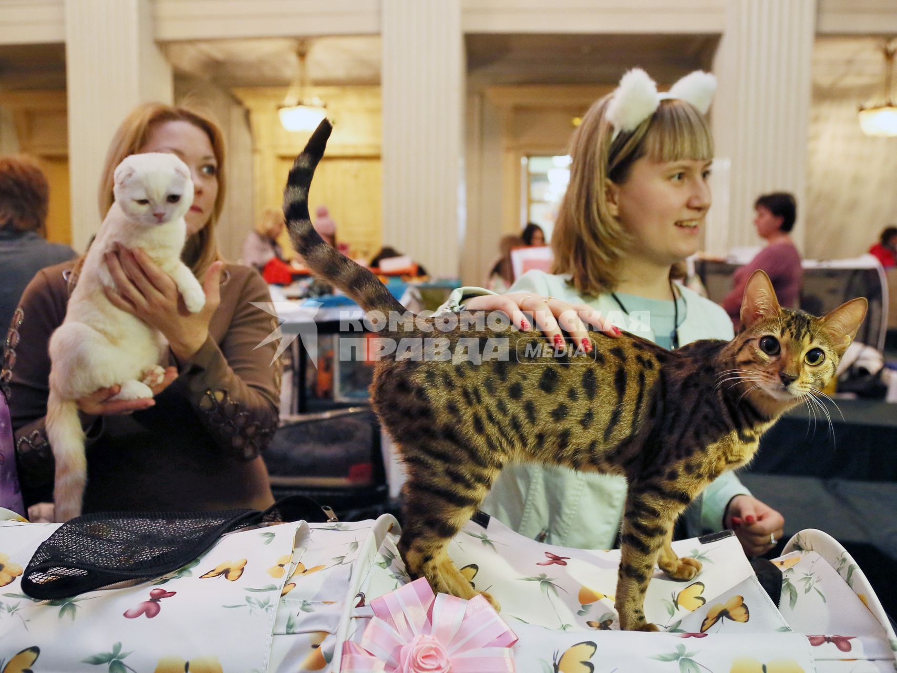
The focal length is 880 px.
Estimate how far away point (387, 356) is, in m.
0.918
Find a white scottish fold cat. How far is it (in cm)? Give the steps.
Position in the image: (111, 328)
Edges: (58, 520), (168, 156)
Apparent span = √((168 - 58)² + (520 - 156)²) = 380 px
Real span ≈ 44.4 cm
Depth = focal length · real span / apparent span = 880 · 44.4 / 380 = 102.8 cm
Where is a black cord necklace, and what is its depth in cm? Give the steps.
Position in the image: (673, 313)
Edges: (611, 293), (678, 321)
Apparent span = √((678 - 611)² + (321 - 293)²) = 73 px
Real span ≈ 10.9 cm
Depth = focal length · real span / apparent span = 880 · 10.9 / 73 = 131.4 cm
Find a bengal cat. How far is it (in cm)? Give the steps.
Position in the image: (575, 408)
Edges: (373, 390), (822, 386)
Apparent span = √((822 - 373)² + (390 - 386)²) = 449 px
Real span ≈ 45.7 cm
Depth = focal length · real span / apparent span = 880 · 45.7 / 449 = 89.6 cm
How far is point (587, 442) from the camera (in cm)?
91.2
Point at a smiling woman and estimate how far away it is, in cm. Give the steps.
Position in the image: (630, 289)
Edges: (605, 547), (644, 73)
Apparent span = √((644 - 605)² + (547 - 73)²) = 476 px
Real span ≈ 66.9 cm
Depth = focal length · real span / apparent span = 880 · 66.9 / 476 = 123.7 cm
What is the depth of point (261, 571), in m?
0.854
